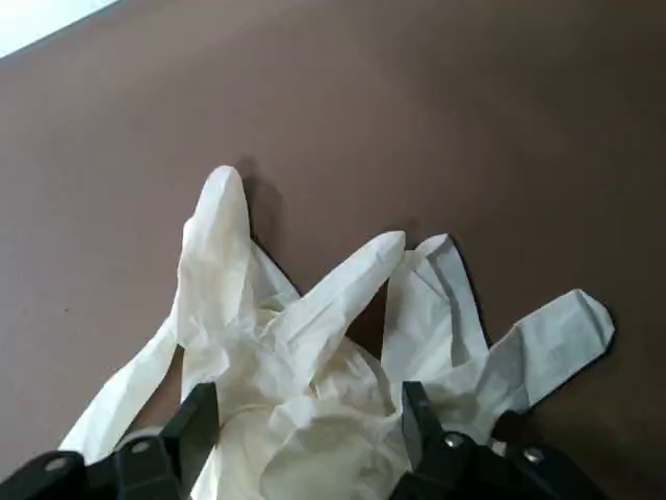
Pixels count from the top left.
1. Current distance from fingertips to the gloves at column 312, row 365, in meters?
0.018 m
